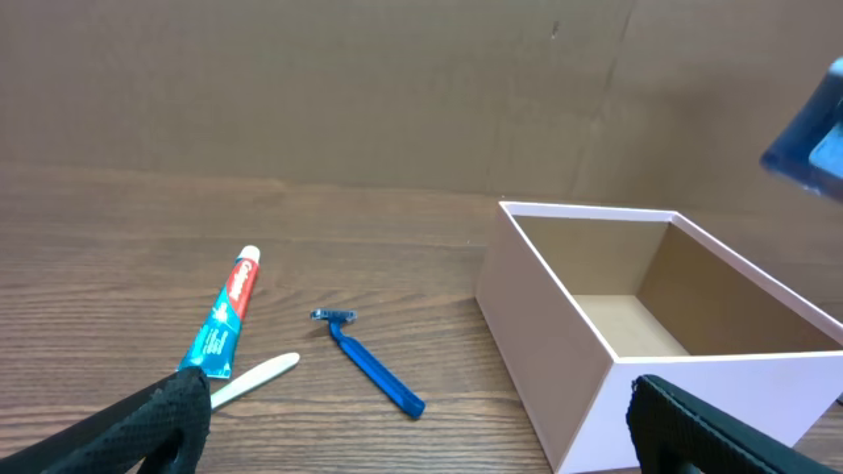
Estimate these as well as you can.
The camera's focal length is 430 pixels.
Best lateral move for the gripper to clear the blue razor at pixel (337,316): right.
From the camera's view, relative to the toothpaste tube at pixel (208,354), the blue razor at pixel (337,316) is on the right.
